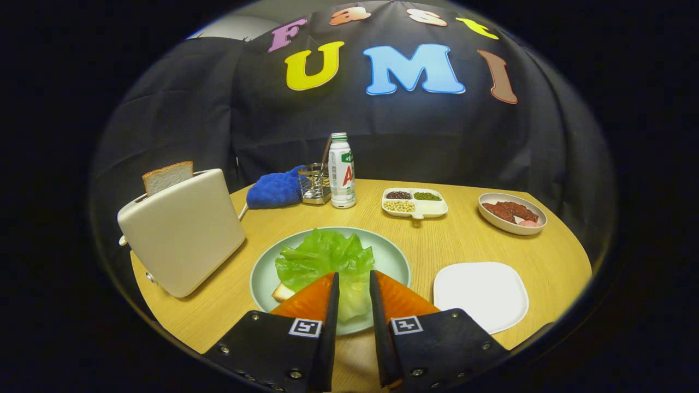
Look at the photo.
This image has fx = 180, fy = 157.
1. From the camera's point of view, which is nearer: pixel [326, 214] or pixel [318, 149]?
Pixel [326, 214]
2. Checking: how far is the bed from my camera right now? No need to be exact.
Not visible
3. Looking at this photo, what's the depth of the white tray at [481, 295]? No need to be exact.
About 150 mm
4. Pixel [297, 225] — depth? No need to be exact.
About 379 mm
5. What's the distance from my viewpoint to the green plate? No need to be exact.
About 232 mm
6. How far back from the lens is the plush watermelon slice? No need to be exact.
Not in this picture
